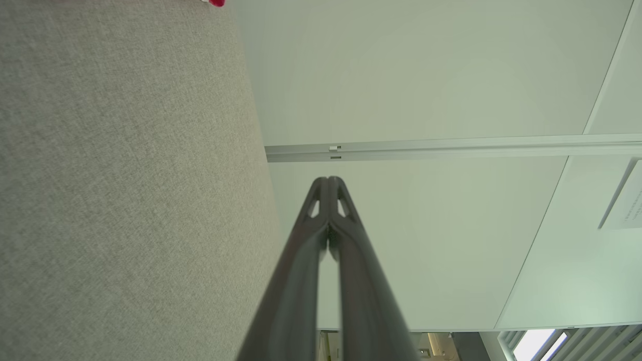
Input: Which has the lower depth value, the point at [166, 290] or the point at [201, 156]?
Output: the point at [166, 290]
Input: which is nearer, the point at [468, 226] or the point at [258, 56]
Output: the point at [258, 56]
Input: Quick one: depth of the point at [249, 146]? (Unit: inches) A rough figure will do. Say it as you would aloud.
Output: fourteen inches
Input: Given the point at [466, 203] and the point at [523, 131], return the one farther from the camera.
Output: the point at [466, 203]
Input: How far apart, point to point, are the point at [249, 146] and the point at [258, 56]? (Unit: inches) A rough figure will do. Say it as you would aloud.
Output: seventeen inches
